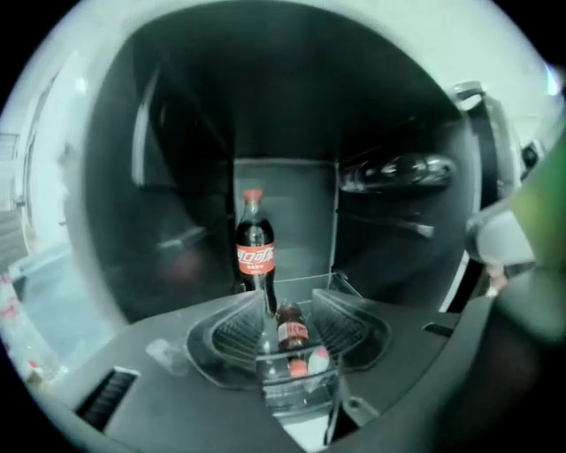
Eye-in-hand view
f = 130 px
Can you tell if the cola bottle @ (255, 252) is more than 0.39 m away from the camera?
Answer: nope
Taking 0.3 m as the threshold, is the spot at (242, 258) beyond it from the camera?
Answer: nope
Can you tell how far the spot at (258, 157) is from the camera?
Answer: The depth is 0.304 m.
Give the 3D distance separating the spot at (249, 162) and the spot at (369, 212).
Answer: Roughly 0.306 m in a straight line.
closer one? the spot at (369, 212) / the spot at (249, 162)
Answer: The spot at (369, 212) is nearer.
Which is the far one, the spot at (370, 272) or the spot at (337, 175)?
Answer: I think the spot at (337, 175).
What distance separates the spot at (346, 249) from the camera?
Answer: Estimated at 0.349 m.
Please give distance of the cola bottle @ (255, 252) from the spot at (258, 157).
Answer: Estimated: 0.238 m.
